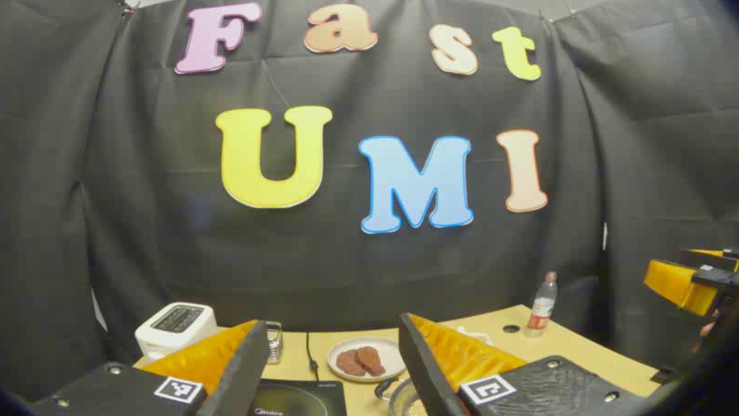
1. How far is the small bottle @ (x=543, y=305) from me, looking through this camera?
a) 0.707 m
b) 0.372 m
a
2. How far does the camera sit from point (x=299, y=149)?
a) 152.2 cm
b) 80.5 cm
b
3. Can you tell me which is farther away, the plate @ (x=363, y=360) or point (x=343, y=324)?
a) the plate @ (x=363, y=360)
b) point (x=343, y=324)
b
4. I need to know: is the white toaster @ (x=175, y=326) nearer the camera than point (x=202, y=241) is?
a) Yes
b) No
a
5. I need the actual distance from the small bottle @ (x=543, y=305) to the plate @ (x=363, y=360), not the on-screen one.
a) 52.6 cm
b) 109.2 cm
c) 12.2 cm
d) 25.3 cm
a
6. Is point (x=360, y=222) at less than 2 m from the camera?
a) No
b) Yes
b
